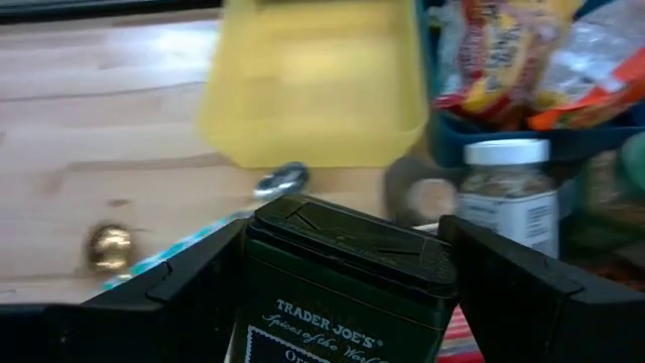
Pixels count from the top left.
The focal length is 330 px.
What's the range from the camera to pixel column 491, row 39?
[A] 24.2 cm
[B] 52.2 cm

[A] 24.2 cm

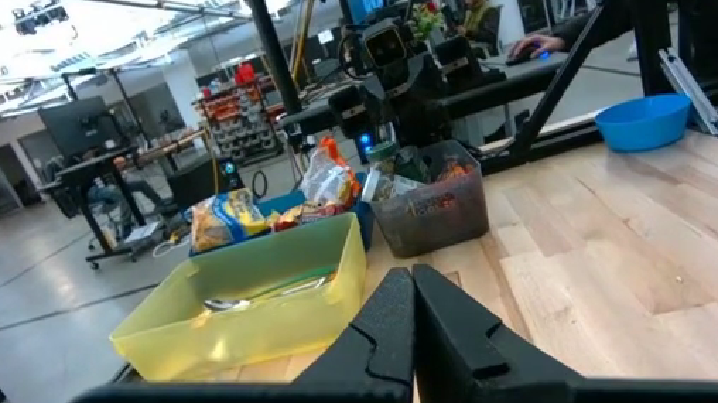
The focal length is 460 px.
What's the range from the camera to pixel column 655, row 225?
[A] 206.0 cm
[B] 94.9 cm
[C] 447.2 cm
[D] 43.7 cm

[D] 43.7 cm

